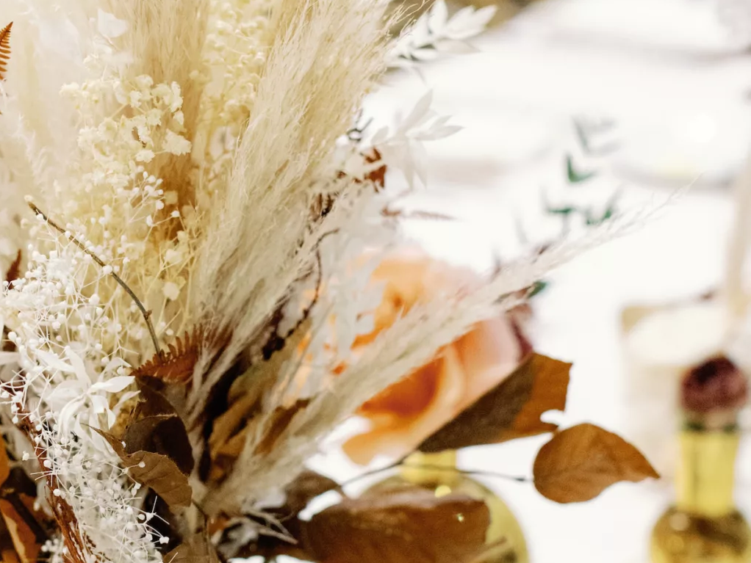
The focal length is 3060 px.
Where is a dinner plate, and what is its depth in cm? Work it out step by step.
Position in the image: (638, 16)
Endpoints: (539, 4), (727, 28)
Size in the image = √((727 − 539)² + (28 − 4)²) = 190 px
Real size ≈ 15.3 cm
Depth = focal length × real size ÷ size in the image = 3060 × 15.3 ÷ 190 = 246.4 cm
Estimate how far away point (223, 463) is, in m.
1.050
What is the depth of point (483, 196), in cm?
194.5
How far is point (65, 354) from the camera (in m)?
0.971
